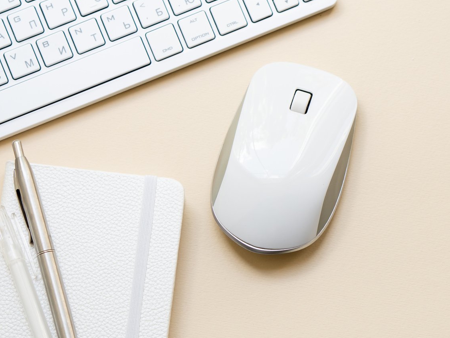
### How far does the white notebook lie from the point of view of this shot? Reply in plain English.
The white notebook sits 400 millimeters from the camera.

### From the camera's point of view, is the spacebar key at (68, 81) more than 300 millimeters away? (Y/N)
Y

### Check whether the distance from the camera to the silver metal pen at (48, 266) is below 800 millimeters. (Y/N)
Y

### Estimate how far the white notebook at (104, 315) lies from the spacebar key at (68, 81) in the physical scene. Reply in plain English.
Between the spacebar key at (68, 81) and the white notebook at (104, 315), the distance is 126 millimeters.

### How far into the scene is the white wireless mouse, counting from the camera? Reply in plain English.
The white wireless mouse lies at roughly 385 millimeters from the camera.

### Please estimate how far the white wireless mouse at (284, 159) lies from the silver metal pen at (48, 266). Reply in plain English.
The segment joining the white wireless mouse at (284, 159) and the silver metal pen at (48, 266) has a length of 132 millimeters.

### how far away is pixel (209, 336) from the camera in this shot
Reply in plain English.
Relative to the camera, pixel (209, 336) sits at a depth of 412 millimeters.

